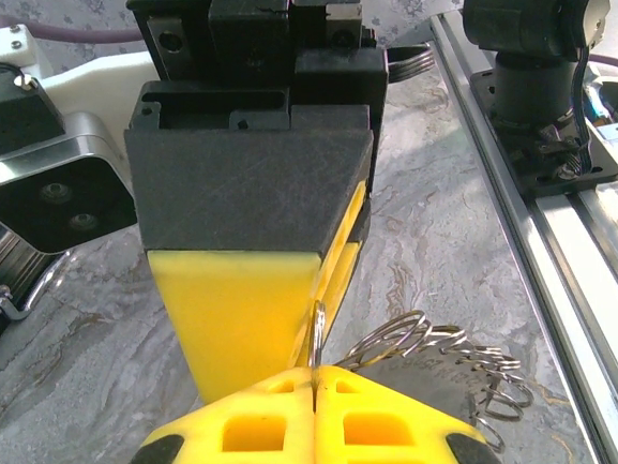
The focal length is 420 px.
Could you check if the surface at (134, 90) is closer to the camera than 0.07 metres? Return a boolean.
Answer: False
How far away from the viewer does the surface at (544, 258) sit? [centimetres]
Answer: 28.5 centimetres
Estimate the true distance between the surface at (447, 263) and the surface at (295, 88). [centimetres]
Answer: 22.9 centimetres
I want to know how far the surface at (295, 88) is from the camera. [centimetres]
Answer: 10.7 centimetres
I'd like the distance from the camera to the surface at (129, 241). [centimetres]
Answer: 43.3 centimetres
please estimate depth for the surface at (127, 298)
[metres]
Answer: 0.372 metres
